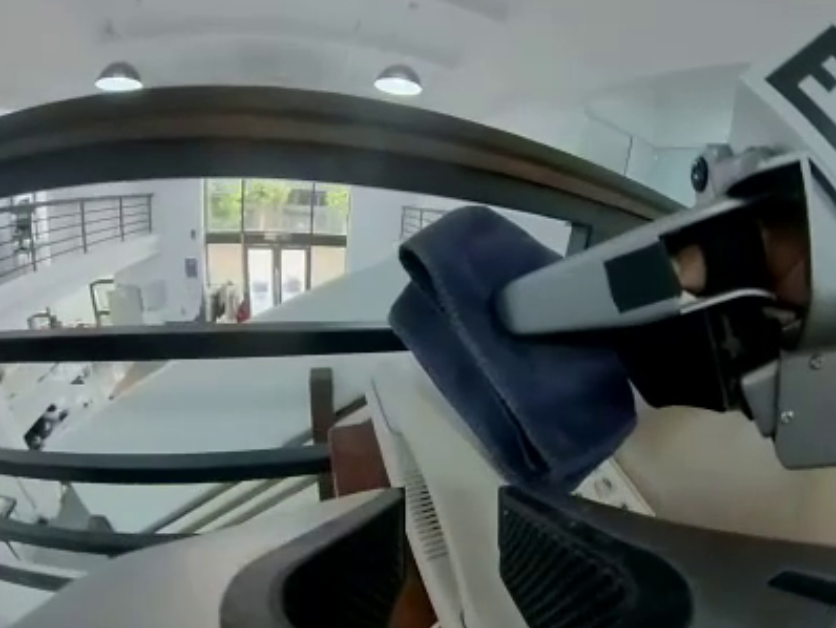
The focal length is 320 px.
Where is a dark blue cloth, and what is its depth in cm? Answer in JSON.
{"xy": [549, 408], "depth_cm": 13.2}
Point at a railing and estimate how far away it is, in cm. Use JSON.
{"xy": [198, 129], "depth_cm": 17.0}
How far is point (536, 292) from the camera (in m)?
0.123
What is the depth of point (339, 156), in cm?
22.6
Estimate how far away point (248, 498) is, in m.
2.311
